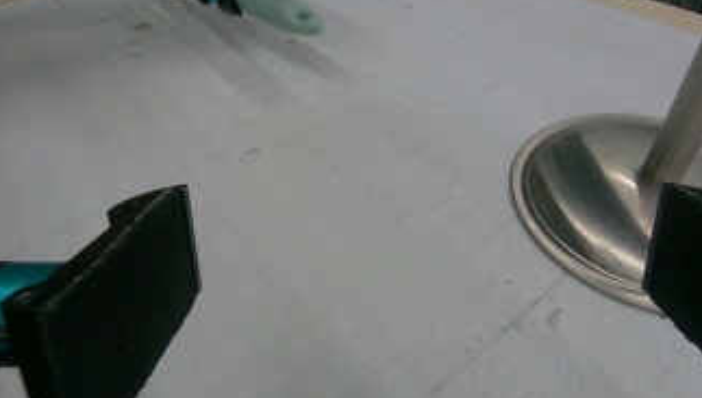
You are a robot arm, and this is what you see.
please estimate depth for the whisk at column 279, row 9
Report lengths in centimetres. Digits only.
34.1

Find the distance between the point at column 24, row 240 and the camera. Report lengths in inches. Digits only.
10.6

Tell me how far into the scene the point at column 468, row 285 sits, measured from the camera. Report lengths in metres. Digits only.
0.222

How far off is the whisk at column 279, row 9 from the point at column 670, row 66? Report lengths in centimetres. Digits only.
29.0

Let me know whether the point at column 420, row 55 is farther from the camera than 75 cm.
no

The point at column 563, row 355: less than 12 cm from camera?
no

